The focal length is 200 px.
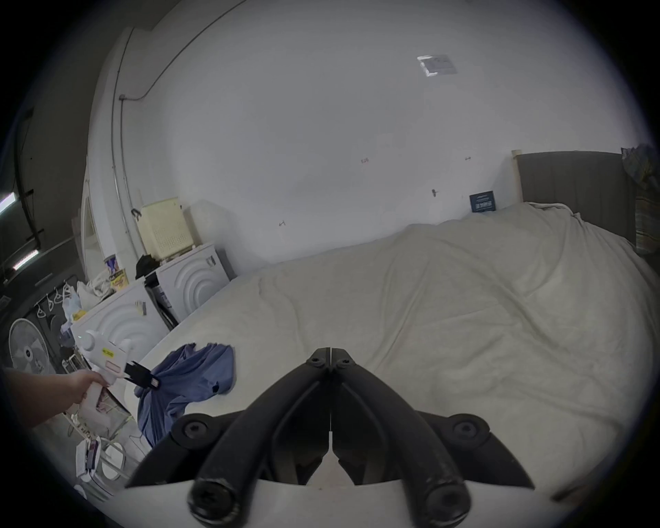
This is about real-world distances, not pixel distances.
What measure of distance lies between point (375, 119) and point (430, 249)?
2.615 feet

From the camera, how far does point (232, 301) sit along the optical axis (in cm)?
87.1

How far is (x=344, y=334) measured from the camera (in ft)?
1.406

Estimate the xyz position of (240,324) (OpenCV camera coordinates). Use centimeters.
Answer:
(-31.5, 21.4, 62.5)

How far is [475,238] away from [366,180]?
67.2 centimetres

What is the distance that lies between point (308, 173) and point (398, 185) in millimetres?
538

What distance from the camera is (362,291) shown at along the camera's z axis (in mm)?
581

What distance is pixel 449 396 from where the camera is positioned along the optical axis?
0.684 feet

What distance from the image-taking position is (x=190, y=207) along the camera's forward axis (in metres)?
1.451

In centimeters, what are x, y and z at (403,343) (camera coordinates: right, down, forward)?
(14.2, 15.4, 34.1)

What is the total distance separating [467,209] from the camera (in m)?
0.942

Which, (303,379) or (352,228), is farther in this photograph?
(352,228)

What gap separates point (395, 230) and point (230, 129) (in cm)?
137.8

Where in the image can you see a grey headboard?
(570,185)

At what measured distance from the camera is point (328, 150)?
1024mm

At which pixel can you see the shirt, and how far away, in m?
(192,375), 0.409 m

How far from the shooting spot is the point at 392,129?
88.8cm

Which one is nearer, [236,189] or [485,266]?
[485,266]

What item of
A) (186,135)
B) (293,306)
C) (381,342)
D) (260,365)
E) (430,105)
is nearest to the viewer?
(381,342)
